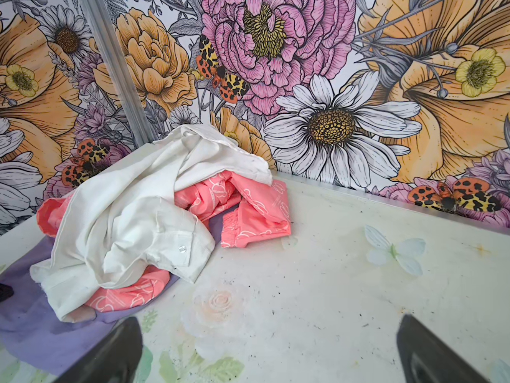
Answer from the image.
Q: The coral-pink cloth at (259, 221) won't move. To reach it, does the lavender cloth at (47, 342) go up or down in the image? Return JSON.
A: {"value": "up"}
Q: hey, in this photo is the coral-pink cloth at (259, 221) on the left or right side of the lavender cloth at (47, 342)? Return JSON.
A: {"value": "right"}
